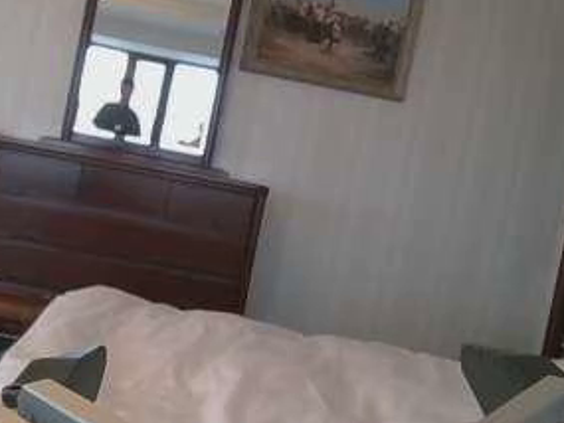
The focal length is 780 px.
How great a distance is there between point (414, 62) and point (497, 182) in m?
0.721

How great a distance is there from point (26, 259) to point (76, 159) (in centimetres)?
45.2

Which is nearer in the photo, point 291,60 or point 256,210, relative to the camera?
point 256,210

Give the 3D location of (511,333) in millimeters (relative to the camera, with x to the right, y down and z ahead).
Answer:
(1131, 599, 3940)

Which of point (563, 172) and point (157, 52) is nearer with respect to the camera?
point (157, 52)

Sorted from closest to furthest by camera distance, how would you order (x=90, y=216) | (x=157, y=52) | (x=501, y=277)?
(x=90, y=216), (x=157, y=52), (x=501, y=277)

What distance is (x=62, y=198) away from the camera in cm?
310.7

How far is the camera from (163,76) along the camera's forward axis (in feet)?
11.736

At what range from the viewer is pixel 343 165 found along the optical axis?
3.760 meters

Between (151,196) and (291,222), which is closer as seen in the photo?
(151,196)

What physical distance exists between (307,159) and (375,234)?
49.1cm

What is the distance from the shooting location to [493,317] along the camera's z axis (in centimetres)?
392.5

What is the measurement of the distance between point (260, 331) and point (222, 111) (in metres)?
2.178

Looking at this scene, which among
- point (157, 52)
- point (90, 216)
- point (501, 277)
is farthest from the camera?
point (501, 277)

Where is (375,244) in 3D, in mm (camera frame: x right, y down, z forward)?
(446, 156, 3812)

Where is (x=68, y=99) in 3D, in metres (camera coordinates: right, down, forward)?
(-0.973, -0.509, 3.498)

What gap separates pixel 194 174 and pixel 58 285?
0.710 metres

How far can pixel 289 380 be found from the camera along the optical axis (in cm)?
127.5

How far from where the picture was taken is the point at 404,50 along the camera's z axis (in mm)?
3749

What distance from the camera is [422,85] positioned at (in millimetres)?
3785

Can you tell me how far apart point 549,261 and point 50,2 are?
2.704 metres

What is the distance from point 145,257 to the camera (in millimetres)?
3174

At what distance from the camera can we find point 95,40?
3.507 meters
